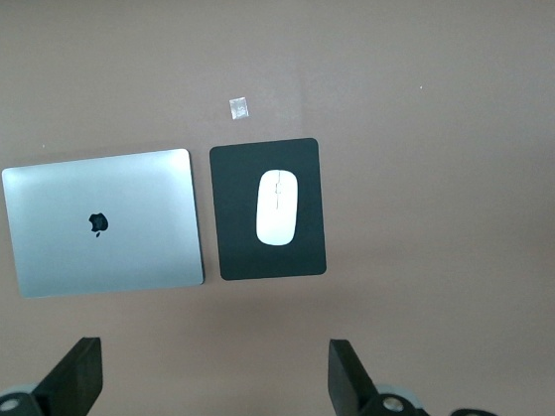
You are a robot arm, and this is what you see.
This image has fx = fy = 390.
<question>The arm sets a ruler down so it separates the white mouse @ 278,184 from the laptop @ 103,223. Which side of the ruler is the laptop @ 103,223 on in the image, left or right?</question>
<answer>Left.</answer>
<question>With a barrier placed midway between the laptop @ 103,223 and the white mouse @ 278,184, which side of it in the image, left or right, would the arm reach to grab the laptop @ 103,223?</question>
<answer>Left.</answer>
<question>If you could just squeeze the laptop @ 103,223 through an opening, would the white mouse @ 278,184 make it through that same opening?</question>
<answer>Yes.</answer>
